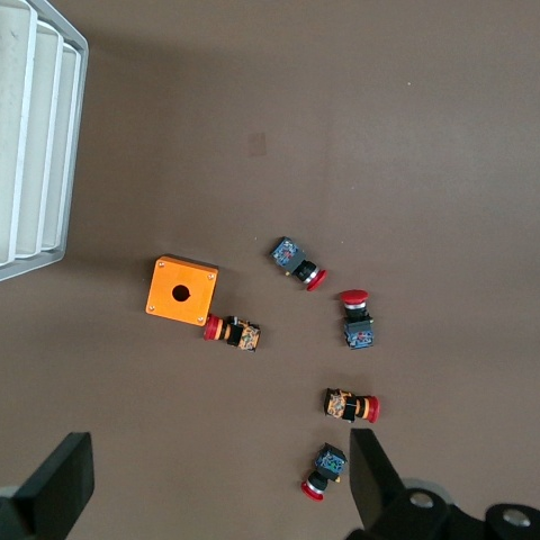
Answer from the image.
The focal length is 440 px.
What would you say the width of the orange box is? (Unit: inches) 3.1
